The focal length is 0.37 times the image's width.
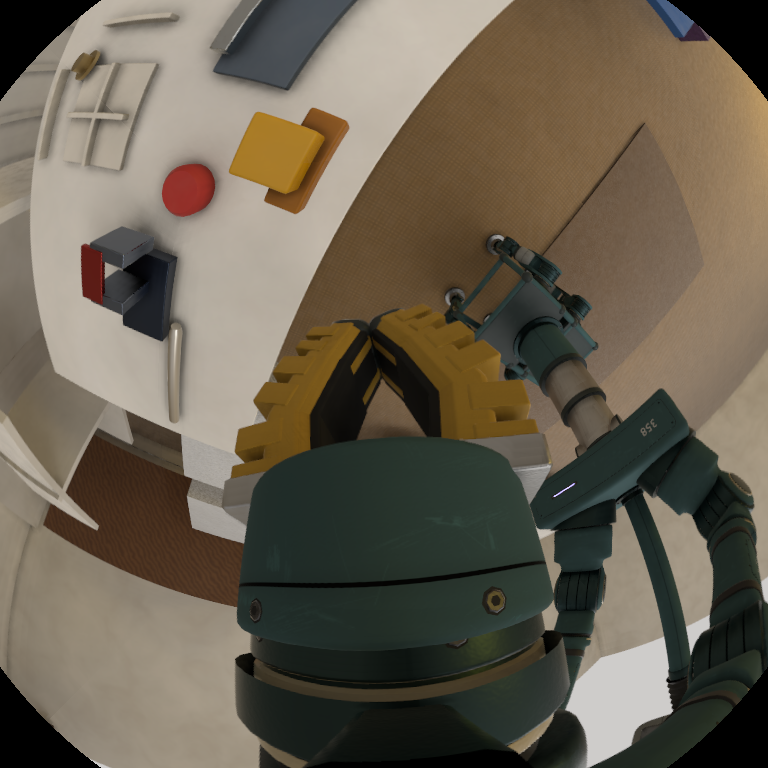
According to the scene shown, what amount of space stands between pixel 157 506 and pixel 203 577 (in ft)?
1.913

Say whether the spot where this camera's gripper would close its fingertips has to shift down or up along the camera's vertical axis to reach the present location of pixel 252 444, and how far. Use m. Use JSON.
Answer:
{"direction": "down", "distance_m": 0.028}

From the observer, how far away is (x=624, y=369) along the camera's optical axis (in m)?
1.669

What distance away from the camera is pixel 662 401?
345 mm

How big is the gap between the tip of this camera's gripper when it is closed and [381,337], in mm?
17

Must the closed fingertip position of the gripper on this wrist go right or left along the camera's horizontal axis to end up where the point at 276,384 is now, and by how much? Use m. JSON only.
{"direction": "left", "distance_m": 0.032}

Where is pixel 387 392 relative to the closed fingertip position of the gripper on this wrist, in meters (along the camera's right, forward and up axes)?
(0.024, 1.571, -0.060)

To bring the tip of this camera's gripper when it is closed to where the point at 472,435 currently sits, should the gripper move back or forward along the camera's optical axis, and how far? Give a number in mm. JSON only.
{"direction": "back", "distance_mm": 54}

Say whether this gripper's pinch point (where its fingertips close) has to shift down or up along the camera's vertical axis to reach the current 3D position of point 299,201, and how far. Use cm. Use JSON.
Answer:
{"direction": "up", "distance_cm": 8.8}

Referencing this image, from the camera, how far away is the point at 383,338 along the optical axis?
0.102m

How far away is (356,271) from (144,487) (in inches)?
79.48

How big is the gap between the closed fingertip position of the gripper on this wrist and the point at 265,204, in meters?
0.256

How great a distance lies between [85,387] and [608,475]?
110.4 centimetres

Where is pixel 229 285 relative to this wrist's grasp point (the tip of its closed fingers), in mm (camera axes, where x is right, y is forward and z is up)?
(-189, 191, 112)

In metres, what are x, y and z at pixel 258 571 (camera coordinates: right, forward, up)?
(-0.020, 0.036, -0.030)

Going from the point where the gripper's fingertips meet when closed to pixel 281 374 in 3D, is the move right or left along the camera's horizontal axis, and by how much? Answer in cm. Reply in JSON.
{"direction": "left", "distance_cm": 3.2}

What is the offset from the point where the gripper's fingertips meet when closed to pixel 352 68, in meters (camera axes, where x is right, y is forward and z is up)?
(-0.027, 0.035, 0.291)

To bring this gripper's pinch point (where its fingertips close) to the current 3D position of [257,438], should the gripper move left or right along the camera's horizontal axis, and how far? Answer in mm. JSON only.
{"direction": "left", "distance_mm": 33}

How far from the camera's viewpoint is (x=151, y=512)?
1378 mm

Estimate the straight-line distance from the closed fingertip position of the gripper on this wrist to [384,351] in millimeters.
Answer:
13
